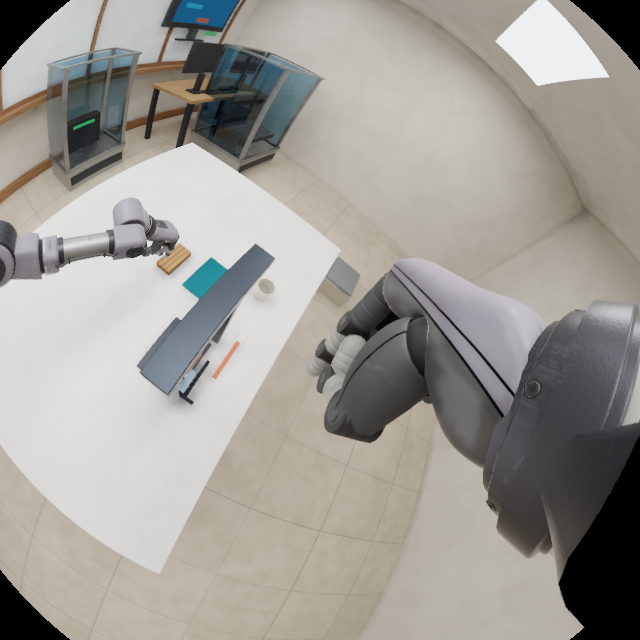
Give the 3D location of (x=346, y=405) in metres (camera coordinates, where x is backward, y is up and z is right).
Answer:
(-0.090, -0.033, 0.010)

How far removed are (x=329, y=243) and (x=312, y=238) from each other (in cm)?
11.3

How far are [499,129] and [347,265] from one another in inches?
106.18

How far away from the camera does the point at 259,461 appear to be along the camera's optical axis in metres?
1.425

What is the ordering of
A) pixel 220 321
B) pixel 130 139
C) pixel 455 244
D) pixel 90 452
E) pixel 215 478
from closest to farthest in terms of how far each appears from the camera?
pixel 220 321
pixel 90 452
pixel 215 478
pixel 130 139
pixel 455 244

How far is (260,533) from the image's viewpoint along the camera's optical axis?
117.4 centimetres

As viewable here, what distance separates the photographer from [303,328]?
2069mm

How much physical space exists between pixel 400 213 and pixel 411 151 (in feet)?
3.143

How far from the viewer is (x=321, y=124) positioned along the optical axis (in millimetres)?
2620

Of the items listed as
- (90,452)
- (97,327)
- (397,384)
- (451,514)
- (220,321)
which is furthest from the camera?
(451,514)

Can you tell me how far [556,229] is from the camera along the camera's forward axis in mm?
2168

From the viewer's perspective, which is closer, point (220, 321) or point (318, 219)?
point (220, 321)

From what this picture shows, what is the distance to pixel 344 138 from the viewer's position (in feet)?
8.810

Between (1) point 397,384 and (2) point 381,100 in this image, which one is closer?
(1) point 397,384

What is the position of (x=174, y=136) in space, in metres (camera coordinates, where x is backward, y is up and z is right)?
(-2.144, 2.385, -1.891)

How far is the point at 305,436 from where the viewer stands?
1.677 meters

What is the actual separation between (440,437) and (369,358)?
9.507ft

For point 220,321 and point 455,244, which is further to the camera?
point 455,244

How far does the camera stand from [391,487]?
6.059 feet

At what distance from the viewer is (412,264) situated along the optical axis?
4.00 inches

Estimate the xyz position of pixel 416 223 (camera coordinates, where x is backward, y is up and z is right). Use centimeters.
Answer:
(-323.2, 142.6, 142.6)

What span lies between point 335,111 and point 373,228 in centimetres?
184.8

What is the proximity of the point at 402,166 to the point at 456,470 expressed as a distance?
3.658 meters
